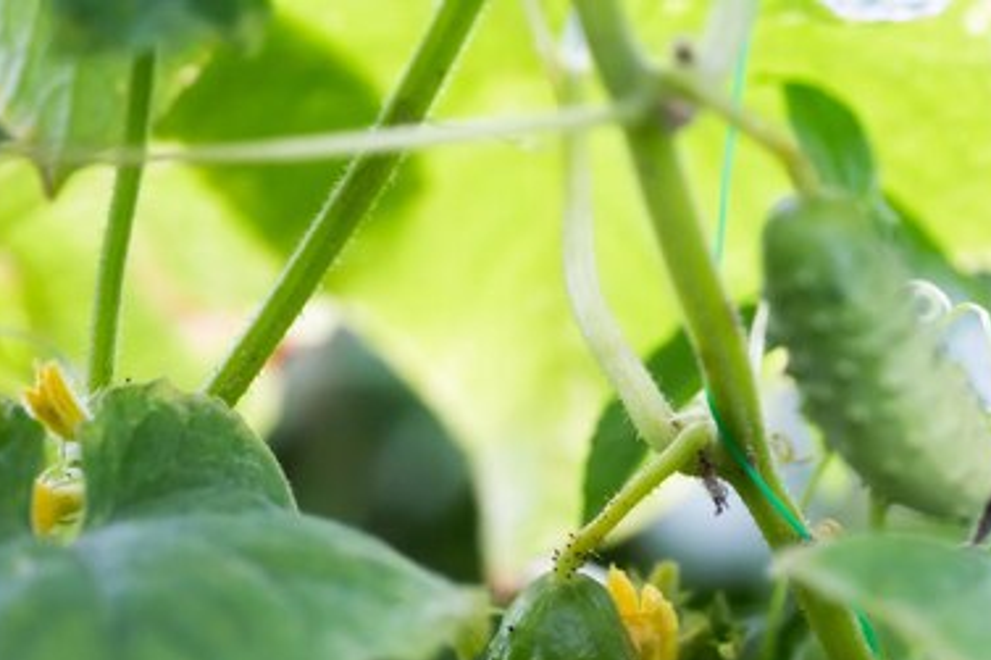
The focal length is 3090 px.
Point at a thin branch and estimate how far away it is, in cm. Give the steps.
Position in the image: (119, 230)
Edges: (95, 390), (145, 53)
Apparent size = sqrt((145 - 95)**2 + (390 - 53)**2) = 341 px
True size ~ 8.0 cm
Depth = focal length * true size / apparent size = 3090 * 8.0 / 341 = 72.5 cm
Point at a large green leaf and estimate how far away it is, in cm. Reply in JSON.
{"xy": [106, 632], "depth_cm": 53.0}
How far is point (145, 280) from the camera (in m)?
1.00
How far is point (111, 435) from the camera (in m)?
0.61
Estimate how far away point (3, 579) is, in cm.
54.5
